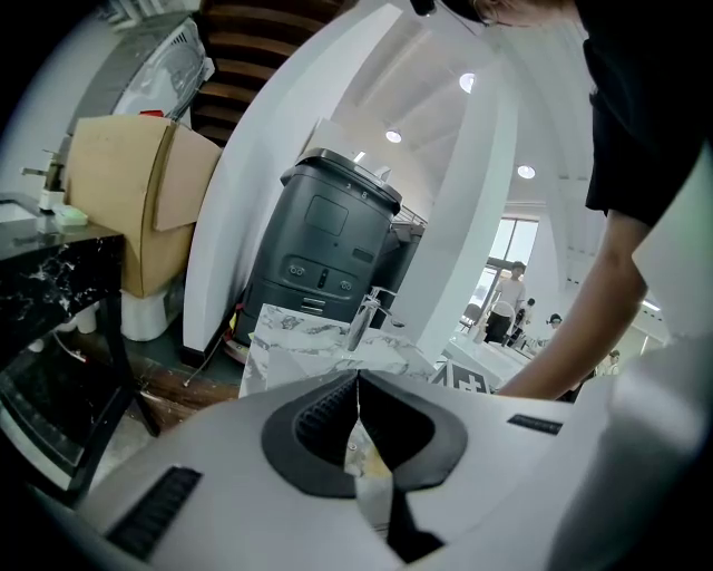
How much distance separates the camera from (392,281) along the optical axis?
3.524 ft

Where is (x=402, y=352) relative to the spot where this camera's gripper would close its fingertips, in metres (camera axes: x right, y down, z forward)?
(0.138, 0.150, 0.384)

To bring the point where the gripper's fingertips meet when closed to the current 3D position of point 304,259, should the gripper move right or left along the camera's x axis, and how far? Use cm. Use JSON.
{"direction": "left", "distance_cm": 21.2}

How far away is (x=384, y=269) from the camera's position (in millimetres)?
1117

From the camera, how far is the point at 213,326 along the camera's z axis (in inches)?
24.69

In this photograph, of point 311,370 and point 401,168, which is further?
point 401,168

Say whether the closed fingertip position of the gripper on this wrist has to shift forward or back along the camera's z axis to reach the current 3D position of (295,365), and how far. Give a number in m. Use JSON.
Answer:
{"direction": "forward", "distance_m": 0.213}

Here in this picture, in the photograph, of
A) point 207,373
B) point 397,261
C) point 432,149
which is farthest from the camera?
point 432,149

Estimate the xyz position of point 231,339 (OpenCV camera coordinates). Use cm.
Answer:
(-58.6, 24.5, 67.1)

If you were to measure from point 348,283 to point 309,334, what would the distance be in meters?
0.397

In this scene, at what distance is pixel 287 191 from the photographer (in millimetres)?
603

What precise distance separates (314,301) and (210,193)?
1.856ft

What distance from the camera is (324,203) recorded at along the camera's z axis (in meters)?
0.616

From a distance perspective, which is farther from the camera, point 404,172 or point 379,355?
point 404,172

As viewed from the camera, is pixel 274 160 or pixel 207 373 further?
pixel 274 160

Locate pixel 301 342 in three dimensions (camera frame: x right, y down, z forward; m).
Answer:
(-0.120, 0.123, 0.354)

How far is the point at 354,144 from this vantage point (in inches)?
148.08

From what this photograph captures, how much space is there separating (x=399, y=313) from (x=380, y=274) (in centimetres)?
44.7

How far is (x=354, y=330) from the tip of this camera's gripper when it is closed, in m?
0.288

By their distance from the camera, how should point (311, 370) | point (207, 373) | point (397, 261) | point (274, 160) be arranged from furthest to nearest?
point (397, 261), point (274, 160), point (207, 373), point (311, 370)

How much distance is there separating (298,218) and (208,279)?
39.7 centimetres

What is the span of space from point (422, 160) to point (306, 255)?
568.6cm

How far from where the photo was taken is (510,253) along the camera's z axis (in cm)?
426.4

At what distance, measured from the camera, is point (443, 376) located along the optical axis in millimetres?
188

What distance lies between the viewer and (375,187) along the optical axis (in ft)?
2.119

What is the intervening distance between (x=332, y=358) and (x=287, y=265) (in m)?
0.436

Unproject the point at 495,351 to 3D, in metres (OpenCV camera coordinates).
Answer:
(0.987, 0.456, 0.952)
